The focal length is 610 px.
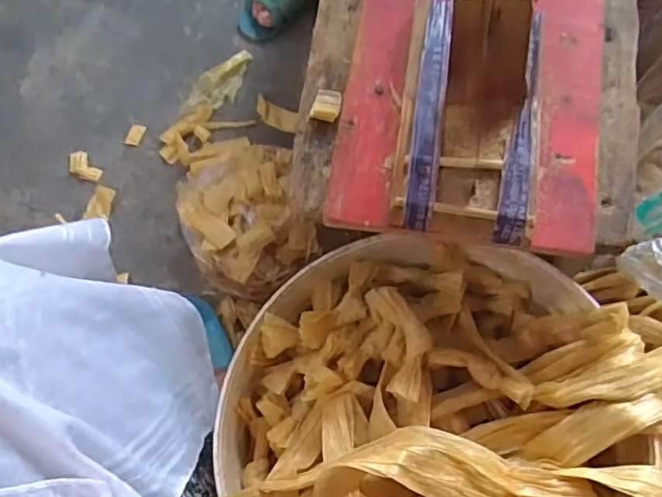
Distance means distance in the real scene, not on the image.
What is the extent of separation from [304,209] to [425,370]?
14.1 centimetres

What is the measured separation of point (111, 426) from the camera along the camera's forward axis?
0.38 m

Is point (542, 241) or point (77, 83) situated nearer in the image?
point (542, 241)

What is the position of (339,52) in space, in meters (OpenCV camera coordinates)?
(0.007, -0.137, 0.441)

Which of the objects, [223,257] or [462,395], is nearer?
[462,395]

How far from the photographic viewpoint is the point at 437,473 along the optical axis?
0.35m

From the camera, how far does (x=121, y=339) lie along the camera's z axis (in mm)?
428

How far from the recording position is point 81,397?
1.226ft

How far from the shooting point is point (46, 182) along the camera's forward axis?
915 mm

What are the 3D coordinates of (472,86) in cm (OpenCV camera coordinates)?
(8.6, -9.7, 36.9)

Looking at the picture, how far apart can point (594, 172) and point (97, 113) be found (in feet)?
2.59

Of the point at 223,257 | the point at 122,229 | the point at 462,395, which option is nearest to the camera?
the point at 462,395

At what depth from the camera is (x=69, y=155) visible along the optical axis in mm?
932

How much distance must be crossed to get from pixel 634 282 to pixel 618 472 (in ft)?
1.10

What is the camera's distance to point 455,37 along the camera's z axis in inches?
13.57

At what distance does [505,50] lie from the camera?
1.143ft

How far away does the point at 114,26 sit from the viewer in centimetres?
101.9

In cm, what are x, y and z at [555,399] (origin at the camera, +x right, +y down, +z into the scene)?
(15.2, 10.2, 39.6)

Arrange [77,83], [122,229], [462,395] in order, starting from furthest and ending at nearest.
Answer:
[77,83], [122,229], [462,395]

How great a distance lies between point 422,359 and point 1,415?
252mm

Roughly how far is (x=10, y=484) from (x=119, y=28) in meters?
0.84

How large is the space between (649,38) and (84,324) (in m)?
0.76

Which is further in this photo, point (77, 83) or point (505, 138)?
point (77, 83)
